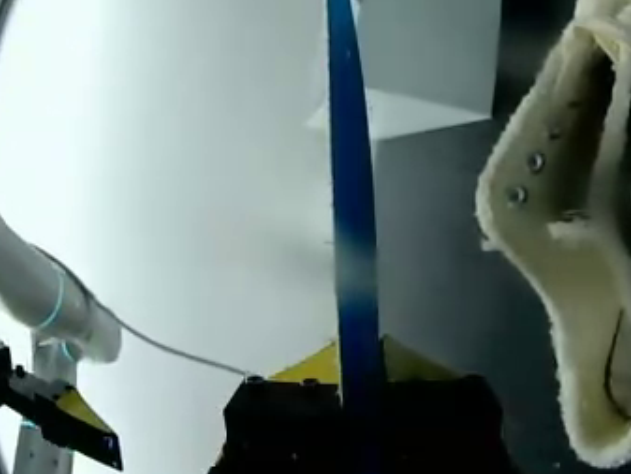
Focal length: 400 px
<question>Along the optical axis, what's the offset from the spot at pixel <424, 334> to the spot at pixel <146, 351>?</question>
<answer>1.12 m</answer>
<question>Say the depth of the spot at pixel <317, 188>.</question>
<answer>1.57 m</answer>
<question>What distance separates the spot at pixel <167, 341> from the camera?</question>
<answer>1.57 m</answer>
<question>Next, the distance between the spot at pixel <130, 317> and the spot at pixel <146, 351>.</question>
<answer>0.16 m</answer>
